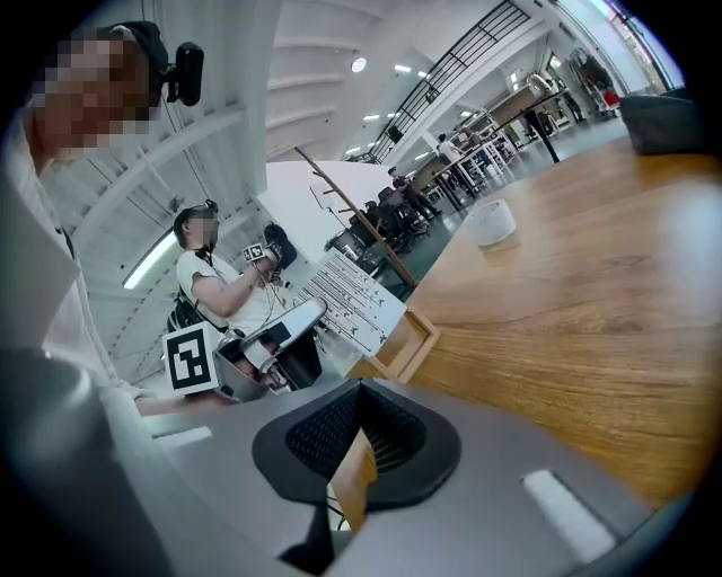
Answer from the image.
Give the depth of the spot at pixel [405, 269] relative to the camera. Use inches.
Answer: Looks like 45.5 inches.
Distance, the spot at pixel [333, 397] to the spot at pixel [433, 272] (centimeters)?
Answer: Somewhere around 41.3 centimeters.
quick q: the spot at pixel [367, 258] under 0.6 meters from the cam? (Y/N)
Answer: N
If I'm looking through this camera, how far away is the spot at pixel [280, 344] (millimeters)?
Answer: I'd estimate 159 millimeters.
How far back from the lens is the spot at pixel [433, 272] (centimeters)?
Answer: It's roughly 42.3 centimeters from the lens.
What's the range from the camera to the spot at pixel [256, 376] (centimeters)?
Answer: About 15.4 centimeters.
